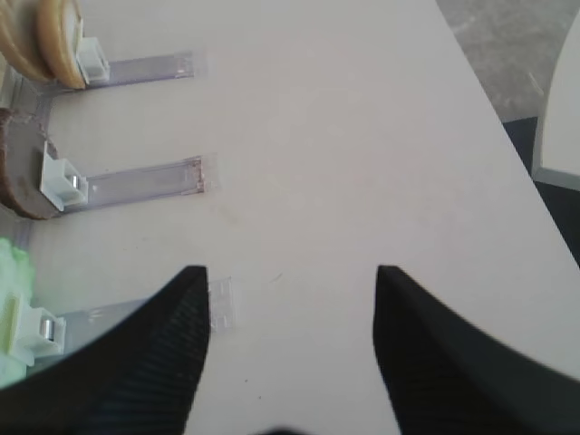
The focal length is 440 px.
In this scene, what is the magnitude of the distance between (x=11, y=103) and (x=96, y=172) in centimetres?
13.1

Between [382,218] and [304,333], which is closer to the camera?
[304,333]

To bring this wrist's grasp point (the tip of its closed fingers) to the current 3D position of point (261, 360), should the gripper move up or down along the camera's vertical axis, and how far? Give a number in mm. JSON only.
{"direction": "down", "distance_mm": 87}

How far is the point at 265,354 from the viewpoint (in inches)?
12.62

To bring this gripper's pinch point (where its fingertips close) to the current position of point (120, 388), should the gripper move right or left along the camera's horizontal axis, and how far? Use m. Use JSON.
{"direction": "left", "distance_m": 0.024}

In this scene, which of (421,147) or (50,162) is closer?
(50,162)

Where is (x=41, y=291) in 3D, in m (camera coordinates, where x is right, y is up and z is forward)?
(-0.197, -0.069, 0.350)

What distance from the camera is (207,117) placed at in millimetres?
441

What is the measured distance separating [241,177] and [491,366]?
345mm

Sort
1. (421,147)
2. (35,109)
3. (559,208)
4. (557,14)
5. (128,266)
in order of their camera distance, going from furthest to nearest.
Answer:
1. (557,14)
2. (559,208)
3. (35,109)
4. (421,147)
5. (128,266)

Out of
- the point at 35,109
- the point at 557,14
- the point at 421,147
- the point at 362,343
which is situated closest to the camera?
the point at 362,343

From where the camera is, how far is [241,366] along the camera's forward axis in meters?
0.317

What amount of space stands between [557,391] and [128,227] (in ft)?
1.190

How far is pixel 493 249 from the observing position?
1.181ft

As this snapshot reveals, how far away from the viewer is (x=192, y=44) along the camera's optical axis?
497 millimetres

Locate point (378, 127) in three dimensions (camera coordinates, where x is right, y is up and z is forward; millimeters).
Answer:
(83, 74, 429)

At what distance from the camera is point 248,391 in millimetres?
308

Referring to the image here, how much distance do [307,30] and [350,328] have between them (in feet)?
1.114

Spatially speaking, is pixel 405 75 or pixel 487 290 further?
pixel 405 75

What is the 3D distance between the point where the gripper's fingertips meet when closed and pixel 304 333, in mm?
218

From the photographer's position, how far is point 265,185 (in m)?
0.398

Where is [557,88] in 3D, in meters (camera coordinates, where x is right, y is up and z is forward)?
(0.318, 0.138, 0.534)

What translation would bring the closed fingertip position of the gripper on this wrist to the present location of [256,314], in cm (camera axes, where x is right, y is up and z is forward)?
(-2.7, -5.9, 21.4)

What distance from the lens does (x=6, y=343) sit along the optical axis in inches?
11.12

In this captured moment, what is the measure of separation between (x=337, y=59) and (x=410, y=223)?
0.684ft

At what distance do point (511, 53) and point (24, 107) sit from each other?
1707 millimetres

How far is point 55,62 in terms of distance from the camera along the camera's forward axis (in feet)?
1.327
